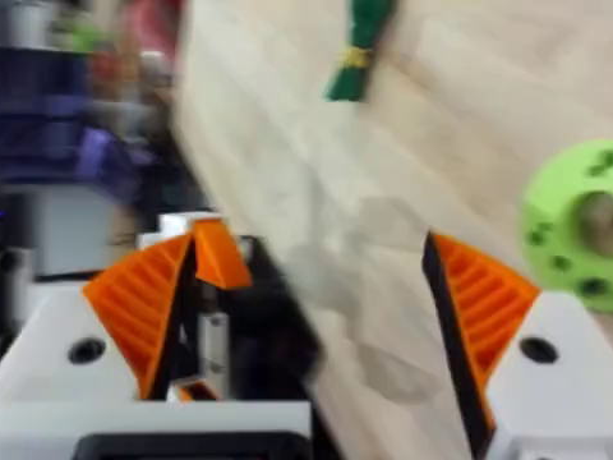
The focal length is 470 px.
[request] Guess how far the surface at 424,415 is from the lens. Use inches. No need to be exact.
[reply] 16 inches
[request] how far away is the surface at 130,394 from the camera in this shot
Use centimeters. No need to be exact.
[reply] 10 centimeters
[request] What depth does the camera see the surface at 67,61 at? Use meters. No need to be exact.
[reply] 1.28 meters
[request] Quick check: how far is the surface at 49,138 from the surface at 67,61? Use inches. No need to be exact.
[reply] 9 inches
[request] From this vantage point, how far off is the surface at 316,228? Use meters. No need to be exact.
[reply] 0.50 meters
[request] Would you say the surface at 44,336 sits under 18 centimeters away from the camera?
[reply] Yes
